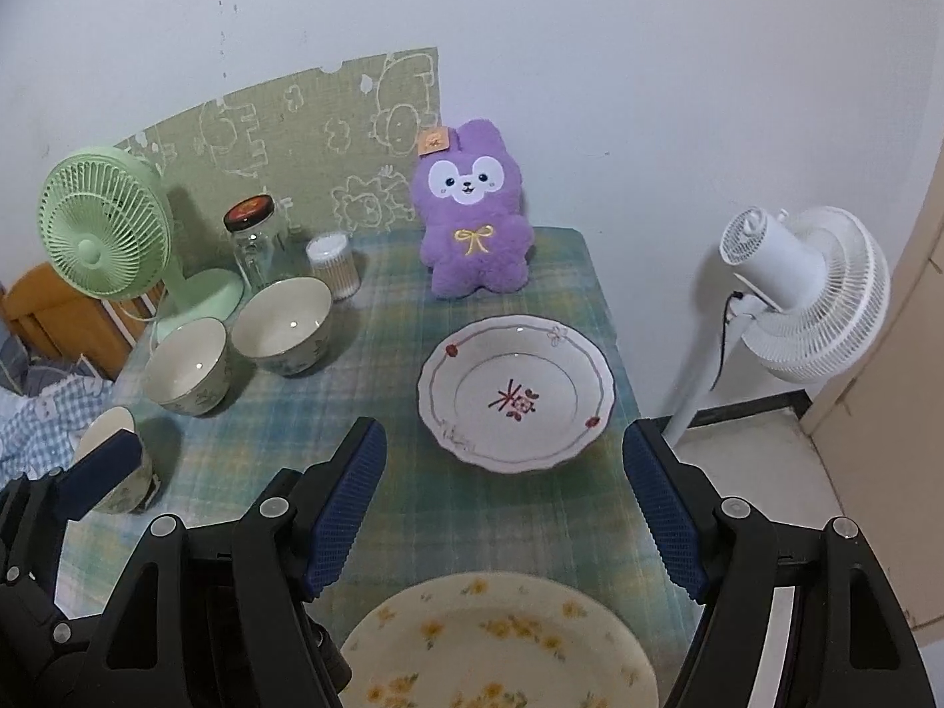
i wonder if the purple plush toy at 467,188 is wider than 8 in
no
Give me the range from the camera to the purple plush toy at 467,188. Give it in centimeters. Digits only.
46.0
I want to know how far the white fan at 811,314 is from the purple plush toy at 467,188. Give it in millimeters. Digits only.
502
